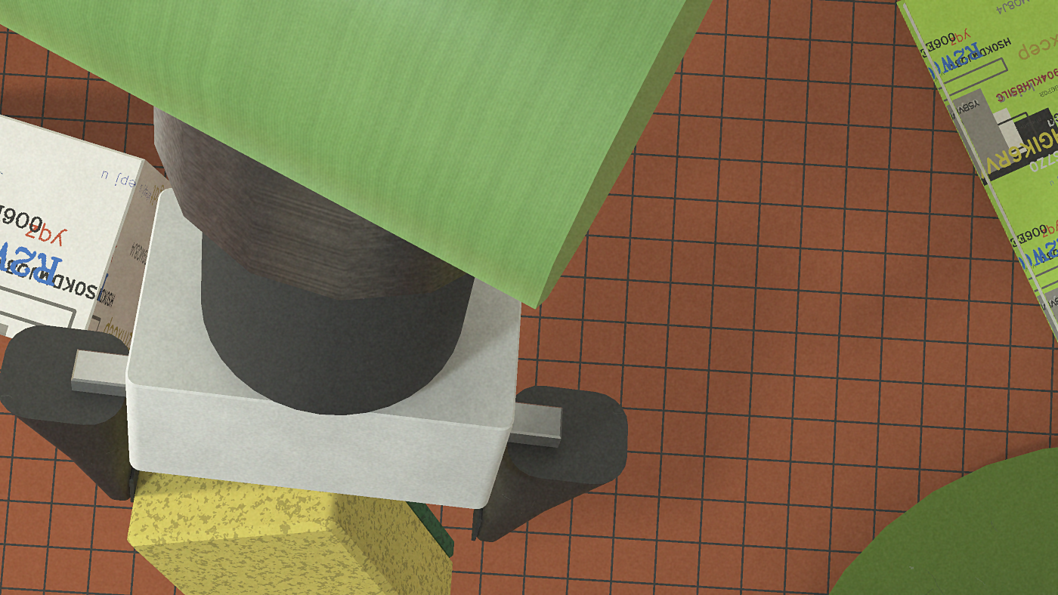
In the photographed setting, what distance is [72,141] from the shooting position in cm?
62.9

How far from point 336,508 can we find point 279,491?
17 millimetres

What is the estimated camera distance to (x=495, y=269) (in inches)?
11.97

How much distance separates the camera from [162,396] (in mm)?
420

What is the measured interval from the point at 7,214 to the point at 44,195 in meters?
0.01

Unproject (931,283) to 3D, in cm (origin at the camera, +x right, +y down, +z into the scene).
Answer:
(14.9, -0.5, 70.5)

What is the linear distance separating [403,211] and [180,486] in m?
0.23

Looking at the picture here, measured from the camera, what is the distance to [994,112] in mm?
701

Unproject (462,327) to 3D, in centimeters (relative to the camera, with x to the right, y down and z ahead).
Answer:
(-1.5, 0.7, 43.0)

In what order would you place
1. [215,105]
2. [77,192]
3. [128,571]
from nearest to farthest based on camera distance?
1. [215,105]
2. [77,192]
3. [128,571]

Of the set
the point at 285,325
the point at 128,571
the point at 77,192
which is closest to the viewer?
the point at 285,325

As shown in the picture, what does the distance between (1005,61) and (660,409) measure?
0.18 metres

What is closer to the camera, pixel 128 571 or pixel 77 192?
pixel 77 192

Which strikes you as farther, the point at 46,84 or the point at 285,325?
the point at 46,84

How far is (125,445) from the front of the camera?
1.604ft

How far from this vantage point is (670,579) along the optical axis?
0.69 metres

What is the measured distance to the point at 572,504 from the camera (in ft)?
2.28

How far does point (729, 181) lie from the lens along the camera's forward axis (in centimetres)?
70.9

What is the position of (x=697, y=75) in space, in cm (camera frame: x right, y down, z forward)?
(6.3, -8.3, 71.3)

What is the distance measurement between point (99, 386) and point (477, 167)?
210mm

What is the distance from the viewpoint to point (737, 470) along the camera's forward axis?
698 mm

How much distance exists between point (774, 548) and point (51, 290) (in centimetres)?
27.3

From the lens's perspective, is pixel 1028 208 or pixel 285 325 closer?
pixel 285 325
